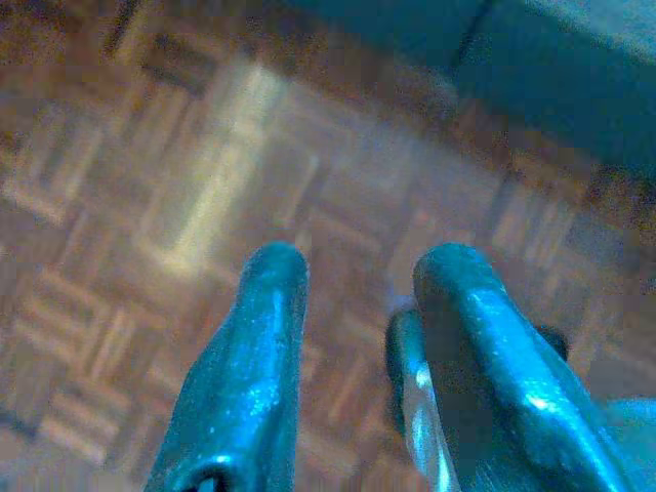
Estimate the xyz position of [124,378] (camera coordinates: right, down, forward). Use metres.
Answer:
(-0.340, 0.220, 0.671)

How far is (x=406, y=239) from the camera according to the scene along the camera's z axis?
647mm

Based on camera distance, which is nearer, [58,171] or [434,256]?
[434,256]

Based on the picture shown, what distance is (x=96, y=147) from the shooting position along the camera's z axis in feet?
2.205

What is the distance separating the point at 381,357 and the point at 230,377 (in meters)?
0.623

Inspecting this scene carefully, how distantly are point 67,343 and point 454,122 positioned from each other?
2.398 feet

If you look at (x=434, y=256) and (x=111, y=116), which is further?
(x=111, y=116)

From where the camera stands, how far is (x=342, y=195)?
652mm

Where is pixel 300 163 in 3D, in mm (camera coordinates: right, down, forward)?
(-48, -131, 654)

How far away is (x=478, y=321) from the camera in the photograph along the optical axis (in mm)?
67

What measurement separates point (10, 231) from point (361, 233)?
0.585 m

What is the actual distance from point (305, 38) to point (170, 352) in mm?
554

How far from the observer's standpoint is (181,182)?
2.181 feet

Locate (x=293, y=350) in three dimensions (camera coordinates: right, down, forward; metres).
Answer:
(-0.006, 0.017, 0.067)

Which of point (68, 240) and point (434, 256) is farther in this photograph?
point (68, 240)

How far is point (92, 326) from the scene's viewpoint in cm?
67.5

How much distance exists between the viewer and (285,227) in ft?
2.144

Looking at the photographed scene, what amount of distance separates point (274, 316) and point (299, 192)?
0.595 metres

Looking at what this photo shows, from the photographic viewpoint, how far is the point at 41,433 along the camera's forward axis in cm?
67.8

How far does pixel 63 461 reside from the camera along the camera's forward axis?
2.212 ft

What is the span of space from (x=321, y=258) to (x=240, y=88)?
30.5cm
